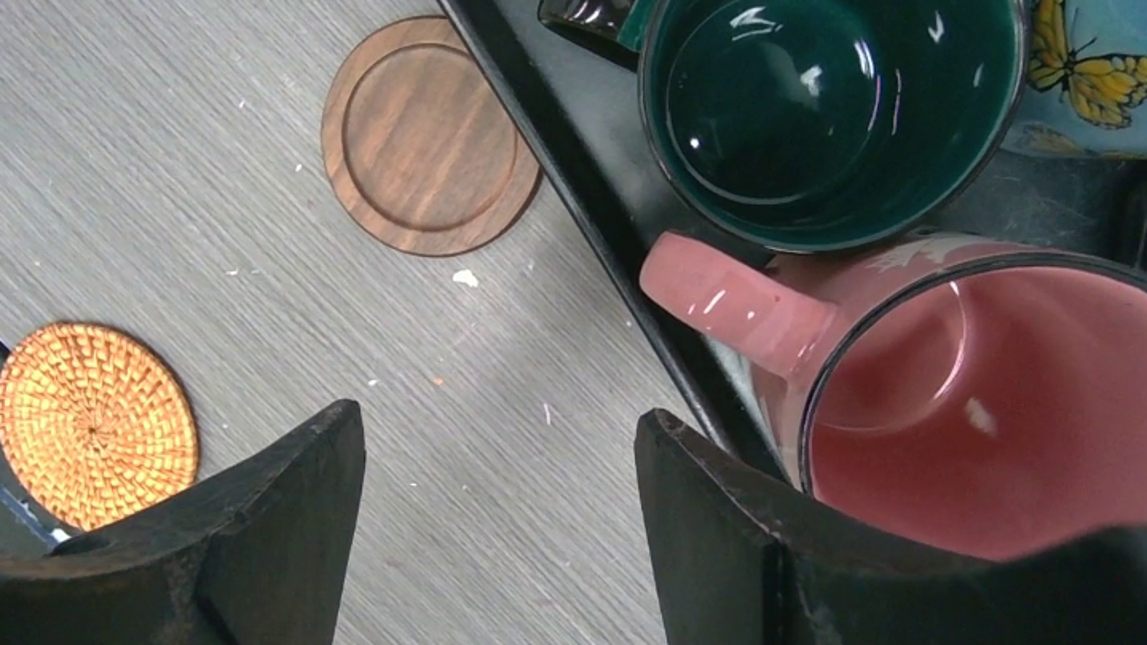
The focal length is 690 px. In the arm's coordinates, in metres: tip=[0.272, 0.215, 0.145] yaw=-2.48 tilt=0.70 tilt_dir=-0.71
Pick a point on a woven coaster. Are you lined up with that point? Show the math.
Woven coaster: pixel (96, 422)
Going straight down, the gripper lands at: (557, 320)
Offset right in the picture ≈ -0.220 m
Offset up in the picture ≈ -0.054 m
Picture right, in the arm's axes = (cos(yaw), sin(yaw)) = (cos(-2.48), sin(-2.48)) = (-0.789, -0.614)
Picture up, in the arm's axes = (-sin(yaw), cos(yaw)) = (0.614, -0.789)
Move = offset right × picture right + offset up × picture up = -0.220 × (-0.789, -0.614) + (-0.054) × (0.614, -0.789) = (0.140, 0.178) m
New position = tip + move = (0.272, 0.215) + (0.140, 0.178) = (0.412, 0.393) m
Distance to move = √(0.140² + 0.178²) = 0.226 m
Lined up (within 0.02 m)? 0.226 ≥ 0.02, so no
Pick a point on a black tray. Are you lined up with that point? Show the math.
Black tray: pixel (594, 185)
Going straight down, the gripper lands at: (557, 320)
Offset right in the picture ≈ 0.015 m
Offset up in the picture ≈ 0.053 m
Picture right, in the arm's axes = (cos(yaw), sin(yaw)) = (cos(-2.48), sin(-2.48)) = (-0.789, -0.614)
Picture up, in the arm's axes = (-sin(yaw), cos(yaw)) = (0.614, -0.789)
Move = offset right × picture right + offset up × picture up = 0.015 × (-0.789, -0.614) + 0.053 × (0.614, -0.789) = (0.021, -0.051) m
New position = tip + move = (0.272, 0.215) + (0.021, -0.051) = (0.293, 0.164) m
Distance to move = √(0.021² + (-0.051)²) = 0.055 m
Lined up (within 0.02 m)? 0.055 ≥ 0.02, so no
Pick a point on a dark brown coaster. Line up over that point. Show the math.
Dark brown coaster: pixel (428, 134)
Going straight down, the gripper lands at: (557, 320)
Offset right in the picture ≈ -0.050 m
Offset up in the picture ≈ 0.073 m
Picture right, in the arm's axes = (cos(yaw), sin(yaw)) = (cos(-2.48), sin(-2.48)) = (-0.789, -0.614)
Picture up, in the arm's axes = (-sin(yaw), cos(yaw)) = (0.614, -0.789)
Move = offset right × picture right + offset up × picture up = -0.050 × (-0.789, -0.614) + 0.073 × (0.614, -0.789) = (0.084, -0.027) m
New position = tip + move = (0.272, 0.215) + (0.084, -0.027) = (0.356, 0.188) m
Distance to move = √(0.084² + (-0.027)²) = 0.088 m
Already lined up (within 0.02 m)? 0.088 ≥ 0.02, so no
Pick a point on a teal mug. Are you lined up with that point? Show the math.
Teal mug: pixel (825, 82)
Going straight down, the gripper lands at: (557, 320)
Offset right in the picture ≈ 0.094 m
Offset up in the picture ≈ 0.088 m
Picture right, in the arm's axes = (cos(yaw), sin(yaw)) = (cos(-2.48), sin(-2.48)) = (-0.789, -0.614)
Picture up, in the arm's axes = (-sin(yaw), cos(yaw)) = (0.614, -0.789)
Move = offset right × picture right + offset up × picture up = 0.094 × (-0.789, -0.614) + 0.088 × (0.614, -0.789) = (-0.020, -0.127) m
New position = tip + move = (0.272, 0.215) + (-0.020, -0.127) = (0.252, 0.088) m
Distance to move = √((-0.020)² + (-0.127)²) = 0.129 m
Lined up (within 0.02 m)? 0.129 ≥ 0.02, so no
